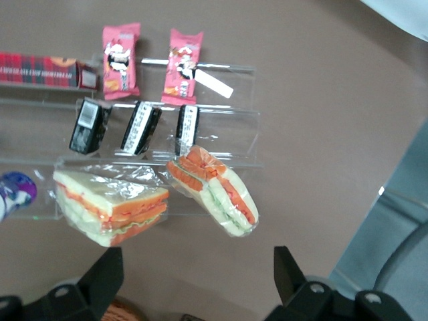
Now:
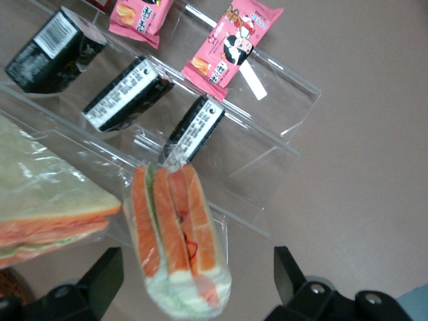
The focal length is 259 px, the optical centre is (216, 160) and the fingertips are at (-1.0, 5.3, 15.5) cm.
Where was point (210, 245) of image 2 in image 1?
[222, 165]
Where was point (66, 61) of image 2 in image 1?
[98, 126]
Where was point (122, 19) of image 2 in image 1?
[111, 88]
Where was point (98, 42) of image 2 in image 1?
[108, 107]
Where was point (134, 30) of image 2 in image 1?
[121, 91]
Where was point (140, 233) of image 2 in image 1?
[187, 183]
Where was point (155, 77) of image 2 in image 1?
[151, 108]
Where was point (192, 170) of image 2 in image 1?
[198, 147]
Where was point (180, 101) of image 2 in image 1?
[170, 120]
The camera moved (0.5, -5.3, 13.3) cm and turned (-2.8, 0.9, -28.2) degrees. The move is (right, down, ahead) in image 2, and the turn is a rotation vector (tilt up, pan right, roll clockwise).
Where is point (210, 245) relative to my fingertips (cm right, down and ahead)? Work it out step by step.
Match in image 1: (222, 165)
Lens distortion: small
Corrected for the turn = (222, 165) rotated by (2.8, -0.9, 28.2) degrees = (218, 154)
Shift in y = 154 - 245 = -91 px
Pixels from centre = 154 - 160 = -6 px
Depth = (focal length * move down - pixels from centre * move ahead) / shift = (259 * (-5.3) - (-6) * 13.3) / (-91) = (-1372.7 - (-79.8)) / (-91) = -1292.9 / (-91) = 14.2 cm
Right of the camera = (x - centre x) * depth / focal length = (210 - 216) * 14.2 / 259 = -0.3 cm
Down from the camera = (y - centre y) * depth / focal length = (245 - 160) * 14.2 / 259 = 4.7 cm
Offset = (right, down, depth) - fingertips = (-0.3, 4.7, 14.2) - (-1.0, 5.3, 15.5) = (0.7, -0.6, -1.3) cm
Between the fingers? yes
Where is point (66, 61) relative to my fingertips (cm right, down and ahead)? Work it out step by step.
Match in image 1: (98, 126)
Lens distortion: small
Corrected for the turn = (98, 126) rotated by (2.8, -0.9, 28.2) degrees = (126, 59)
Shift in x = 126 - 66 = 60 px
Pixels from centre = 126 - 216 = -90 px
Depth = (focal length * move right - pixels from centre * move ahead) / shift = (259 * 0.5 - (-90) * 13.3) / 60 = (129.5 - (-1197)) / 60 = 1326.5 / 60 = 22.1 cm
Right of the camera ~ -13.0 cm
Down from the camera ~ -8.6 cm
Offset = (right, down, depth) - fingertips = (-13.0, -8.6, 22.1) - (-1.0, 5.3, 15.5) = (-12.0, -13.9, 6.6) cm
Between the fingers? no
